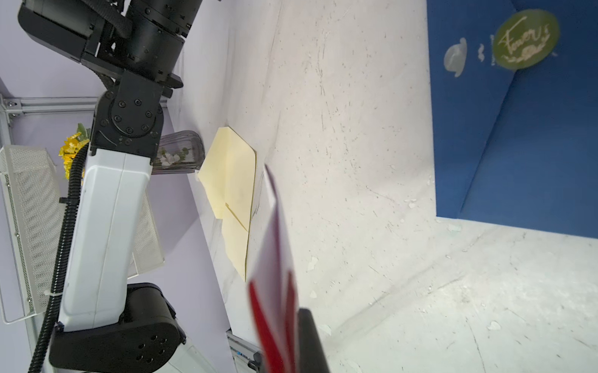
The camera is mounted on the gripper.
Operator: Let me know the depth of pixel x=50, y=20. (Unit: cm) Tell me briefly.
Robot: The range from the camera to pixel x=50, y=20 is 20.6 cm.
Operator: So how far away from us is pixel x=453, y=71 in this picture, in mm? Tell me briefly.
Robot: From the lens, pixel x=453, y=71 is about 184 mm away.
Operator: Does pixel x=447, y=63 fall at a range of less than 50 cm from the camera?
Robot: Yes
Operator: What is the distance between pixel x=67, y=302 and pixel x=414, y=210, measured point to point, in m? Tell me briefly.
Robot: The estimated distance from pixel x=414, y=210 to pixel x=67, y=302 is 0.351 m.
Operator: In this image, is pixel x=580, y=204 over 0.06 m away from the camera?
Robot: Yes
